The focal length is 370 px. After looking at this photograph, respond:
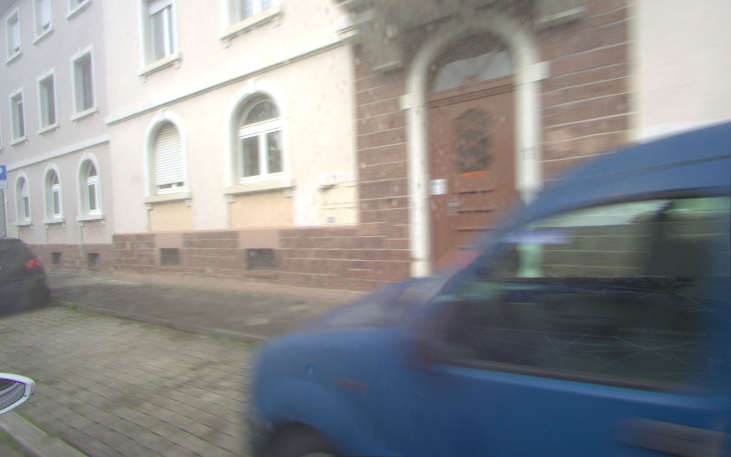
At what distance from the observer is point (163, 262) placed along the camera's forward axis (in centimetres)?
912

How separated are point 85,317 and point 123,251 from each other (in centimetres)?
390

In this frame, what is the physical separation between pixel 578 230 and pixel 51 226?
17.0m

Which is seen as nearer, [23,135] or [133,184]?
[133,184]

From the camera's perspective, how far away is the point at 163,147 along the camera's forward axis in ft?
30.0

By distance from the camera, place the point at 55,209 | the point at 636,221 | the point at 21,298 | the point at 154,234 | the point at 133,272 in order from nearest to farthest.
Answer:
the point at 636,221 → the point at 21,298 → the point at 154,234 → the point at 133,272 → the point at 55,209

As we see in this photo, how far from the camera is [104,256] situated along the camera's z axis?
36.5 ft

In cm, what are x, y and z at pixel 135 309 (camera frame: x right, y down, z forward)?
(-393, 121, 637)

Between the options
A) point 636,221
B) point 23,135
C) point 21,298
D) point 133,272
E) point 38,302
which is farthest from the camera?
point 23,135

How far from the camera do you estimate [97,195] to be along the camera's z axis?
1164 centimetres

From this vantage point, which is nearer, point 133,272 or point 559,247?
point 559,247

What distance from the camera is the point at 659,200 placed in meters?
1.05

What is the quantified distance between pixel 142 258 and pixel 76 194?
189 inches

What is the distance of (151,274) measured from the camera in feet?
30.4

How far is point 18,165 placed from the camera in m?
14.5

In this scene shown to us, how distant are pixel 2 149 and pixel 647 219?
21.6 m

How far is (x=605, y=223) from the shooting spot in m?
1.14

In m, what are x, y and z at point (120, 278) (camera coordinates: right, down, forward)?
(-6.57, 1.11, 10.01)

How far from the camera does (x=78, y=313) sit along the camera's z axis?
681 cm

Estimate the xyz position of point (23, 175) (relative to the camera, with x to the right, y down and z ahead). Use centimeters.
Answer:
(-1317, -221, 1437)

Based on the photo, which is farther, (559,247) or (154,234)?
(154,234)

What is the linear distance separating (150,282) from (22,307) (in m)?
2.36

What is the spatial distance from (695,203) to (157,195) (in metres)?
9.88
